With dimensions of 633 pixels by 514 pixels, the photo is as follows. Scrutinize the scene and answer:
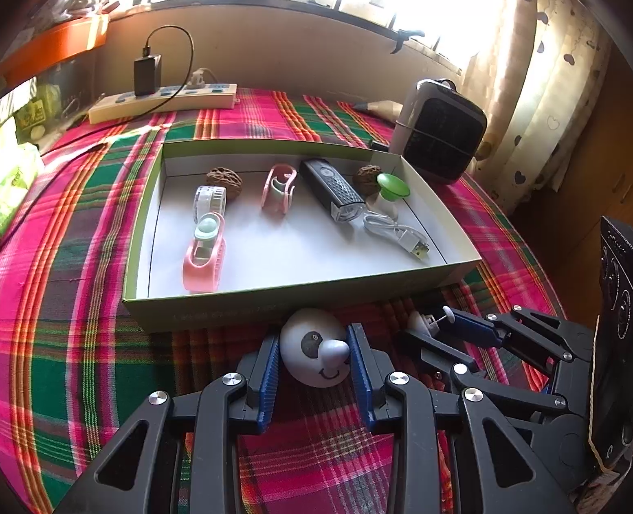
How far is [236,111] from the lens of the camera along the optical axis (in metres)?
0.31

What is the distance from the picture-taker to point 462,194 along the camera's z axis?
33.6cm

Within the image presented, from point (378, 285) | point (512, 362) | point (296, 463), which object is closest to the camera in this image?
point (296, 463)

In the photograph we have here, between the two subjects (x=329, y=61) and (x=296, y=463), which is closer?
(x=296, y=463)

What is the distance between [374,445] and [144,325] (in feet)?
0.44

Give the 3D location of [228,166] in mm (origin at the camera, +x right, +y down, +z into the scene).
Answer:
(-77, -80, 201)

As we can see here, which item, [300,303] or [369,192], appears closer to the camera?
[300,303]

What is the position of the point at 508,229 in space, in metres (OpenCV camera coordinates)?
(0.318, -0.050, 0.326)

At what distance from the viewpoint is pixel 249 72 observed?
1.395ft

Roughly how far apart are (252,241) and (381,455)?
0.16m

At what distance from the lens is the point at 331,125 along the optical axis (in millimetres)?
356

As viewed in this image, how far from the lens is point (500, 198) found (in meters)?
0.74

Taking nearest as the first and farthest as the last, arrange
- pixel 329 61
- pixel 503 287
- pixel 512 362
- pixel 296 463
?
pixel 296 463 < pixel 512 362 < pixel 503 287 < pixel 329 61

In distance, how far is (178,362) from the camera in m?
0.11

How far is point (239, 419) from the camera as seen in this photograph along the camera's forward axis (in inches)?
2.43

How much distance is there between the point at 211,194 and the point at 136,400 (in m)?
0.13

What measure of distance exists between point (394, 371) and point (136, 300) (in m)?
0.11

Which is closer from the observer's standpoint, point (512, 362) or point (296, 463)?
point (296, 463)

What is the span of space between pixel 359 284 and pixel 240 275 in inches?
2.81

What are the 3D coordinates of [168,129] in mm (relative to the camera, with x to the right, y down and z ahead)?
(-184, -162, 246)

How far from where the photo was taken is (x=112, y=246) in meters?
0.13

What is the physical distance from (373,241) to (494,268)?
0.17 meters

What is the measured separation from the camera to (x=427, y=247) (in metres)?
0.20
